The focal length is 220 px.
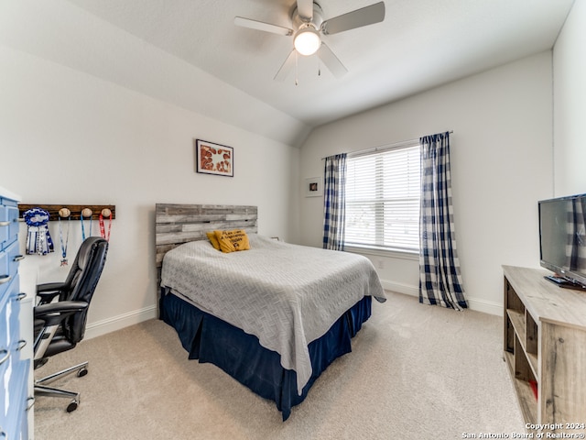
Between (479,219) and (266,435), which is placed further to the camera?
(479,219)

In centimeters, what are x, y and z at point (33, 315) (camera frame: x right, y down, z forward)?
(-136, 50, 115)

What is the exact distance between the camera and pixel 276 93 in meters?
2.99

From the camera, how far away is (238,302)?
154cm

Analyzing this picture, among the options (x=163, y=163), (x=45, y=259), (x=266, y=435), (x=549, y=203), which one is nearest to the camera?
(x=266, y=435)

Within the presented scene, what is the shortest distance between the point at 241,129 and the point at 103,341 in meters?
3.06

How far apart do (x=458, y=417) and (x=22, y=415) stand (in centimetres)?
218

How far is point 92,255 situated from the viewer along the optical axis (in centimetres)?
143

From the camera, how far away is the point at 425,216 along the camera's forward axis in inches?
113

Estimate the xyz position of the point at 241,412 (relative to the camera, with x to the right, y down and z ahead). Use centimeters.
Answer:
(-32, 117, 134)

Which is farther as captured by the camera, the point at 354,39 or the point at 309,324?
the point at 354,39

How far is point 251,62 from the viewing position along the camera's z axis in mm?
2354

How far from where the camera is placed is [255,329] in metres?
1.41

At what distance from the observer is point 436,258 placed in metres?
2.80

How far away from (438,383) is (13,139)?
376 cm

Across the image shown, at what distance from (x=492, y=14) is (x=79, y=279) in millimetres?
3663

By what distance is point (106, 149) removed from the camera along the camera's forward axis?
7.30 feet

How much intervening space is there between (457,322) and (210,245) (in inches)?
114

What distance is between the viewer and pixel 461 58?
2307 millimetres

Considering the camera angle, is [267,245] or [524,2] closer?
[524,2]

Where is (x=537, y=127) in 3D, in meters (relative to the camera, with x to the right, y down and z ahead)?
(2.55, -0.96, 2.30)

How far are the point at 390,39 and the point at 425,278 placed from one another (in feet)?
8.80

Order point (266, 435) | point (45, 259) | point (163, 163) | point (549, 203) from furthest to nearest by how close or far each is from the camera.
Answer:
point (163, 163) → point (45, 259) → point (549, 203) → point (266, 435)
